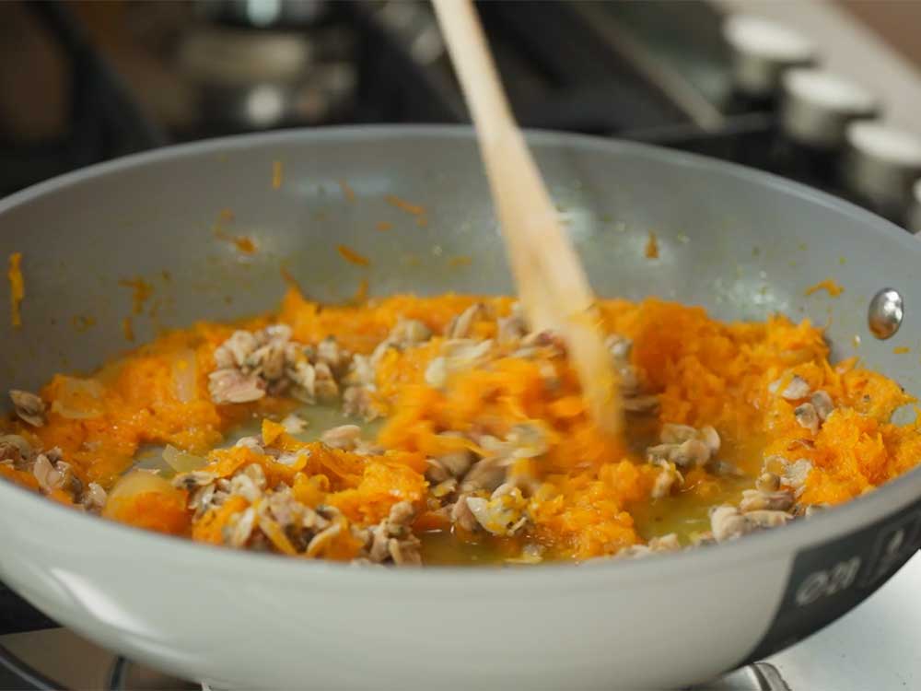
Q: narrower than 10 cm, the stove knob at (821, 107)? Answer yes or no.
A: yes
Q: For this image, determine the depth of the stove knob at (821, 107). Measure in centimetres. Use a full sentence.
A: From the viewpoint of this photo, the stove knob at (821, 107) is 80.0 cm away.
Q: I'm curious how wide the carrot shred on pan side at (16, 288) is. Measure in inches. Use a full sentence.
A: The span of the carrot shred on pan side at (16, 288) from edge to edge is 0.2 in.
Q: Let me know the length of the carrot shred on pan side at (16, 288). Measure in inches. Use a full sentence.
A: Measured along its longest side, the carrot shred on pan side at (16, 288) is about 0.9 in.
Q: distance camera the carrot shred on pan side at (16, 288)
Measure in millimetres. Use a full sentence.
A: The carrot shred on pan side at (16, 288) is at a depth of 596 mm.
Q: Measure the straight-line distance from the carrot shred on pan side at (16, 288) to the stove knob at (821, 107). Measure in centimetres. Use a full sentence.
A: A string stretched from the carrot shred on pan side at (16, 288) to the stove knob at (821, 107) would measure 35.4 cm.
